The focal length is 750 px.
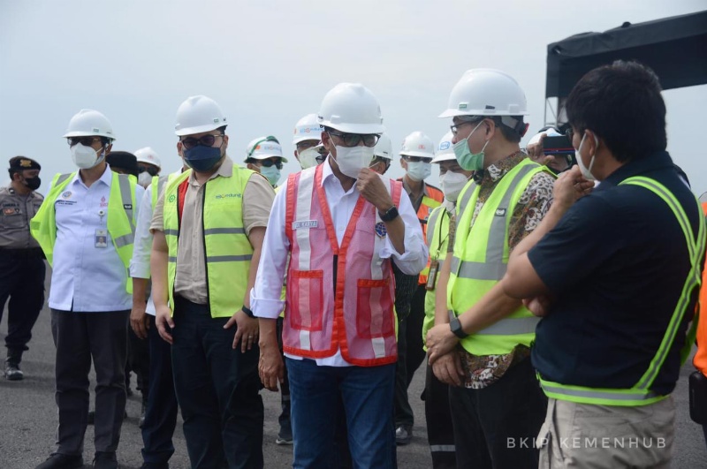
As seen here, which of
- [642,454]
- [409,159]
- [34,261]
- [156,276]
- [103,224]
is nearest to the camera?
[642,454]

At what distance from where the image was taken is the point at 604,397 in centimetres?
229

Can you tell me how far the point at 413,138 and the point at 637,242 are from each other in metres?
5.35

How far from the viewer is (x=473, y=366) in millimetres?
2992

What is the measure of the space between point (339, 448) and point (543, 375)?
204cm

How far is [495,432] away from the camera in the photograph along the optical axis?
294cm

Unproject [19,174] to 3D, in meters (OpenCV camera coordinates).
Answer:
(-3.89, -0.70, 8.73)

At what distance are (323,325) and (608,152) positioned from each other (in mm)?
1518

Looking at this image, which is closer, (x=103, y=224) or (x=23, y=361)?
(x=103, y=224)

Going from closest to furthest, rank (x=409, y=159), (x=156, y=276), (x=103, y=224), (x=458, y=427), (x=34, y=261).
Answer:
1. (x=458, y=427)
2. (x=156, y=276)
3. (x=103, y=224)
4. (x=409, y=159)
5. (x=34, y=261)

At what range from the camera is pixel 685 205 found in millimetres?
2268

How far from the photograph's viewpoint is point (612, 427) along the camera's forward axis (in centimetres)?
227

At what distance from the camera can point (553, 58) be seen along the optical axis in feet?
38.8

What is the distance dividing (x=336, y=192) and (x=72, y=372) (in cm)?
270

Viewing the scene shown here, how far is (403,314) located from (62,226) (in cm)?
267

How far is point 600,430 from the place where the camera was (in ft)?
7.48

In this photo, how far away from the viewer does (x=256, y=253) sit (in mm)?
4172

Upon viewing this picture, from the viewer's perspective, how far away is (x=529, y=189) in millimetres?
2971

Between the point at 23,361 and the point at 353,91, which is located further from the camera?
the point at 23,361

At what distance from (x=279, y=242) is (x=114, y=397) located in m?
2.26

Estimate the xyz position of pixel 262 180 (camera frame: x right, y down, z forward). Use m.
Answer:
(-0.53, -0.31, 4.39)

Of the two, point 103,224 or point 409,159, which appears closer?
point 103,224

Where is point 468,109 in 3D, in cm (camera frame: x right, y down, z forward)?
(49, -53, 318)
